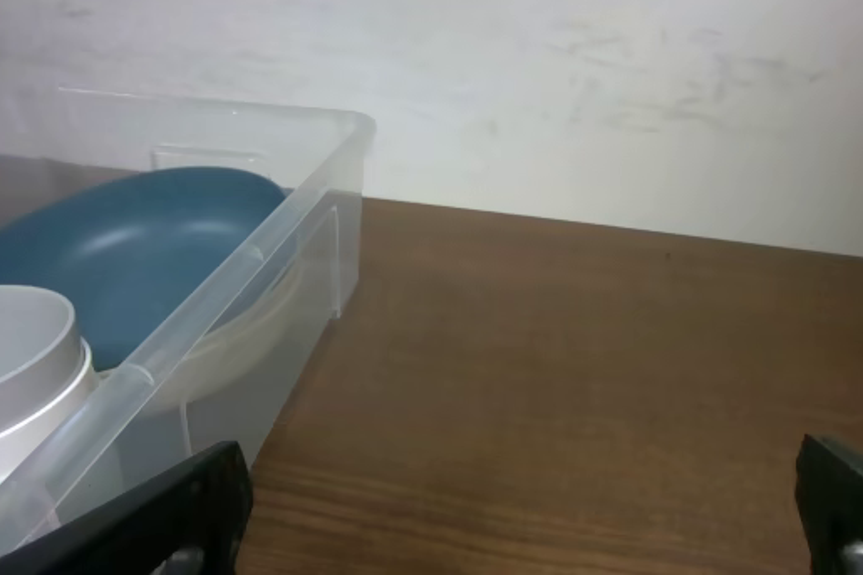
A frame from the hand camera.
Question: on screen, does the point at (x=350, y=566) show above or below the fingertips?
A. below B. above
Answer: A

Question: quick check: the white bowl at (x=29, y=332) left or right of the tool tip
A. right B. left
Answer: B

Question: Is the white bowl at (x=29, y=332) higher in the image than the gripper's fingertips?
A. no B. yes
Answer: B

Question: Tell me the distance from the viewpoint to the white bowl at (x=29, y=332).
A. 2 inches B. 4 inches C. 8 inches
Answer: C

